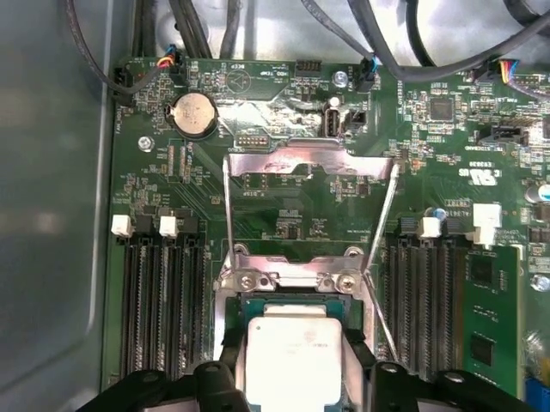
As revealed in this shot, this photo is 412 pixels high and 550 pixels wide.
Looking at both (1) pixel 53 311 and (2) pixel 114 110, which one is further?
(2) pixel 114 110

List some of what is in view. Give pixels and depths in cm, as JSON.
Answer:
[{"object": "cpu cover", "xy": [309, 158], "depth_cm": 16.5}]

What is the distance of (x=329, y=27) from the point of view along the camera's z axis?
124mm

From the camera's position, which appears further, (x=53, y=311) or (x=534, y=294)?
(x=534, y=294)

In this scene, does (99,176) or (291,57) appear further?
(291,57)

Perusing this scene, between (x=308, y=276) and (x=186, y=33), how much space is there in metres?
0.141

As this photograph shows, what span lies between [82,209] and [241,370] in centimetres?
9.5

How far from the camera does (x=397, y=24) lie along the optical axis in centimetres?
18.6

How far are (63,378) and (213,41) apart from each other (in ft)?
0.578

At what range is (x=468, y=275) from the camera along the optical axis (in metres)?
0.155

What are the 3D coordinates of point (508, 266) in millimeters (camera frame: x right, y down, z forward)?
(95, 23, 135)

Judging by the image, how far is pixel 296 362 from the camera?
14.8 cm

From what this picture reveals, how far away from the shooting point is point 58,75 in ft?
0.413

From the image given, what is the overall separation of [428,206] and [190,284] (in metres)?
0.121

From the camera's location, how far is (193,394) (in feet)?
0.320

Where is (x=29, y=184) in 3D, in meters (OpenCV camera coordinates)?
(-0.081, -0.009, 0.112)

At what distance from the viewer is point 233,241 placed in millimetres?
162

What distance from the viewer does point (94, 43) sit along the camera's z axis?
0.151 metres
